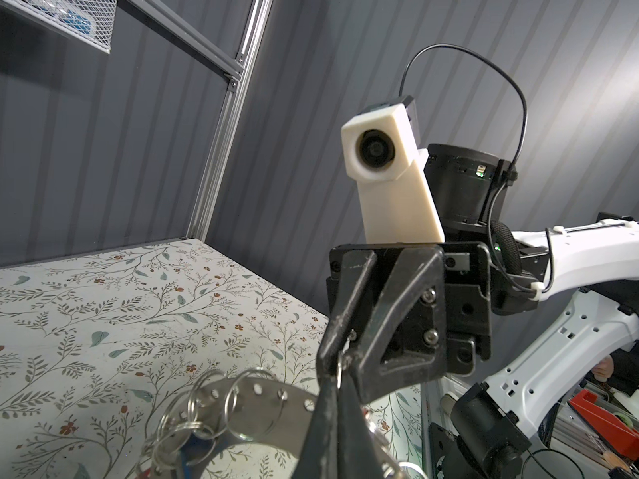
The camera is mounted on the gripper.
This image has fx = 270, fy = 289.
From the viewpoint of this photo, the point at (396,233) is eighteen centimetres away.
Of the point at (578,58) and the point at (217,21), the lower depth value goes to the point at (578,58).
The real-world distance between the point at (217,21) and the point at (500,194) is approximately seventy-one centimetres.
The estimated depth of the point at (176,148) from the camera is sixty-eight centimetres.
Comparing how far the point at (500,194) and the point at (39,73) are from the camera, the farther is the point at (39,73).
